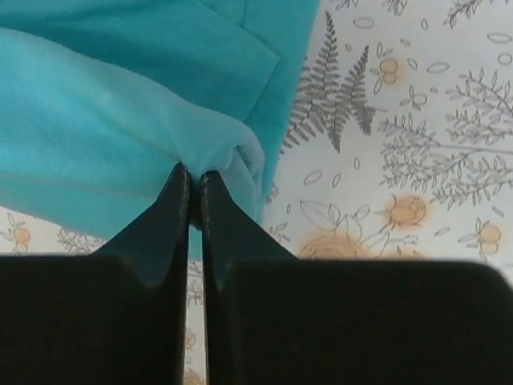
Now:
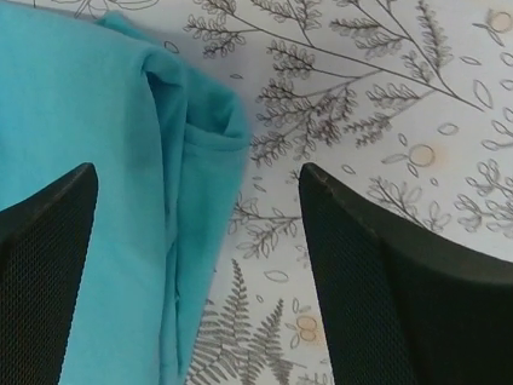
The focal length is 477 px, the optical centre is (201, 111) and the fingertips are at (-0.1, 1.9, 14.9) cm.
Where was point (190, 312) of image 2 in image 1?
[289, 73]
